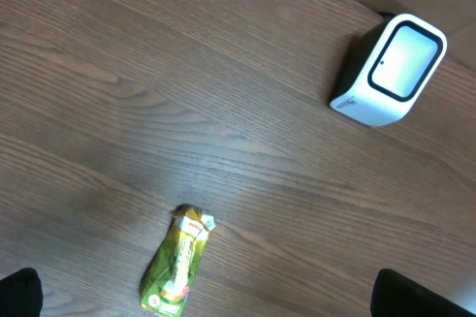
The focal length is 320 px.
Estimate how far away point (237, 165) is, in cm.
43.6
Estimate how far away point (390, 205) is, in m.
0.48
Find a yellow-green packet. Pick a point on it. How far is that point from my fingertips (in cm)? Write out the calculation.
Where the fingertips would meet: at (198, 287), depth ≈ 9.5 cm
Yellow-green packet: at (174, 266), depth ≈ 37.9 cm
Ahead = object depth − fingertip depth = 37.9 − 9.5 = 28.4 cm
Right of the fingertips ≈ -3.2 cm
Down from the fingertips ≈ 7.5 cm
Distance = √(ahead² + right² + down²) = √(28.4² + (-3.2)² + 7.5²) = 29.5 cm
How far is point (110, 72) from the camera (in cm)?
40.1
